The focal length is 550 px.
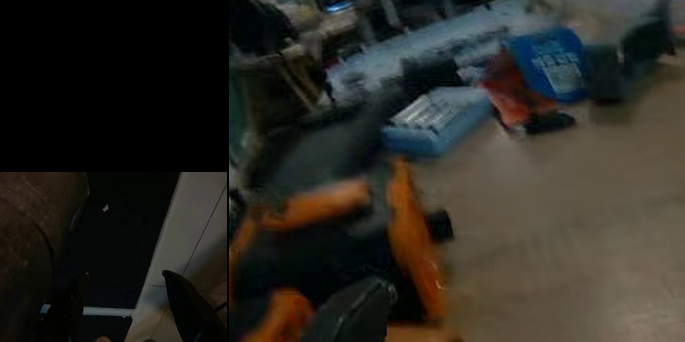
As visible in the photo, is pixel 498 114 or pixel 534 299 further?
pixel 498 114

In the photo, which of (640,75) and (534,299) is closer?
(534,299)

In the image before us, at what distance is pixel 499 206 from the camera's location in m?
0.36

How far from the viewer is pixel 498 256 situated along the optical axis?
1.026 ft

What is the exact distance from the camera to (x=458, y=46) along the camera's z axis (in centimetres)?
64.6

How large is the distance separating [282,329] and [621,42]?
0.34 m

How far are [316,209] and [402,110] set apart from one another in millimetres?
251

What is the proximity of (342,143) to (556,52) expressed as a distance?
193mm

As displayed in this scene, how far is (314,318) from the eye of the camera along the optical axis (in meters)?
0.09

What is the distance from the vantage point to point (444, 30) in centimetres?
70.9

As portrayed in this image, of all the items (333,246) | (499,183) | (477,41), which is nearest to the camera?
(333,246)

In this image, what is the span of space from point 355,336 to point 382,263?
16.1 centimetres

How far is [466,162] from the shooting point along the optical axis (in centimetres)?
42.9

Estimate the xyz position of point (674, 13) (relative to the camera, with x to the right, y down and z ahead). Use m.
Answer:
(0.203, -0.145, 0.504)

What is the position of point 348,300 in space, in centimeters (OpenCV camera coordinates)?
(-1.8, 2.2, 9.5)

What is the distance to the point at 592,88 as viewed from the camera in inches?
17.26

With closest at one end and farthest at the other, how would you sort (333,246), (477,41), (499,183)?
(333,246) → (499,183) → (477,41)

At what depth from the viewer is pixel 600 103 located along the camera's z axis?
44.4 centimetres

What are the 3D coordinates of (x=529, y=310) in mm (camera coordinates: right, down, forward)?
(36, 69, 267)

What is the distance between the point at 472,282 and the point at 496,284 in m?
0.01

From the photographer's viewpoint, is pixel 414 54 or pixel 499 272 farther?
pixel 414 54

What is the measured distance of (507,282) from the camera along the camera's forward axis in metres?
0.29

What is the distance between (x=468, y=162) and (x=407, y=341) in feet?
0.74
